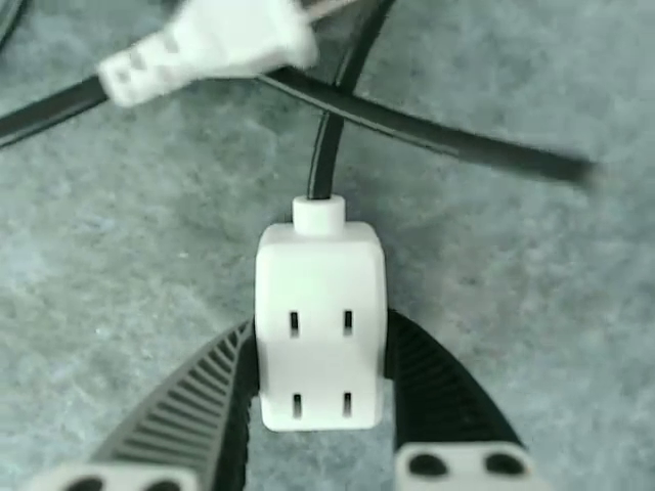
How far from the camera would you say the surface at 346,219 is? 0.112 m or so.
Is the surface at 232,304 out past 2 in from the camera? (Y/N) Y
